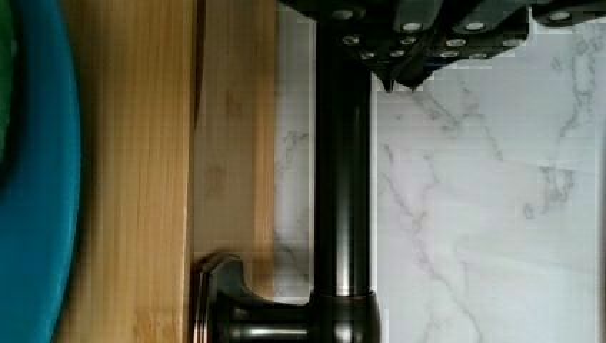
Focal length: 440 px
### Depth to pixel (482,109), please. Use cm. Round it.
Roughly 21 cm

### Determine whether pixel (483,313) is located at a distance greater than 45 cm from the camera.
No

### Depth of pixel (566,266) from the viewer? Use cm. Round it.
Roughly 20 cm

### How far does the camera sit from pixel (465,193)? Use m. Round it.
Roughly 0.21 m

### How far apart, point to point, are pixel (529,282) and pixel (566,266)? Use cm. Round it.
Roughly 2 cm

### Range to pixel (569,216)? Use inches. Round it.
Roughly 8 in

